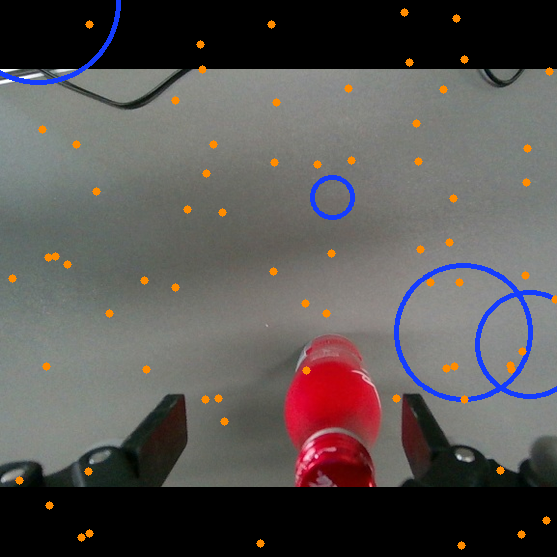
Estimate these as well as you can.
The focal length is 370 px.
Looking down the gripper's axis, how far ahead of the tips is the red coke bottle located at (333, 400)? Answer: 0.6in forward.
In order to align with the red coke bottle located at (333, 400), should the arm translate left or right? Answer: For the red coke bottle located at (333, 400), it's right.
